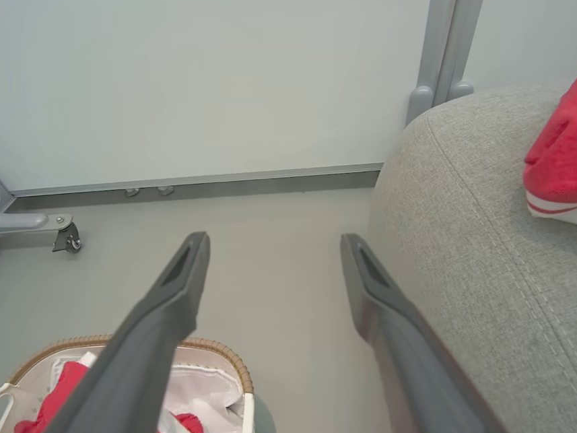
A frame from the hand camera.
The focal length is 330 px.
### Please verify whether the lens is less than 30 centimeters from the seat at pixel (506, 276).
yes

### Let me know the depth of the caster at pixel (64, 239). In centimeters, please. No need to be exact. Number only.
66

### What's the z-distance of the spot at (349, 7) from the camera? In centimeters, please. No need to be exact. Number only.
51

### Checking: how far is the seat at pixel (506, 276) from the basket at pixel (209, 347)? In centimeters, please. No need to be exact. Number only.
29

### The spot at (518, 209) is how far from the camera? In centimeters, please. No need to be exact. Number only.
23

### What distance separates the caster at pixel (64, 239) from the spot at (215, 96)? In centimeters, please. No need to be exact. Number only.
43

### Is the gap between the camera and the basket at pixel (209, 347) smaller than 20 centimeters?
no

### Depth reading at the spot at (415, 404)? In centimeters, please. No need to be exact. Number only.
6

